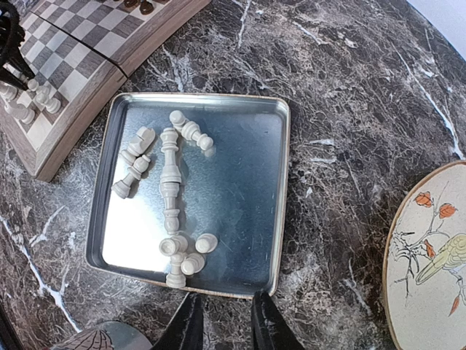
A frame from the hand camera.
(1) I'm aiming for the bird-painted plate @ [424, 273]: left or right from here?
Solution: Right.
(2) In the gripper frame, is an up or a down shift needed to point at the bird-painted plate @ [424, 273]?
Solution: Down.
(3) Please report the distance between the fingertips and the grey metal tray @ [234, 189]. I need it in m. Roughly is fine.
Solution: 0.12 m.
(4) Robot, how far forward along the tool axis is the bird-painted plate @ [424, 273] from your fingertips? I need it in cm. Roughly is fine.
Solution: 5 cm.
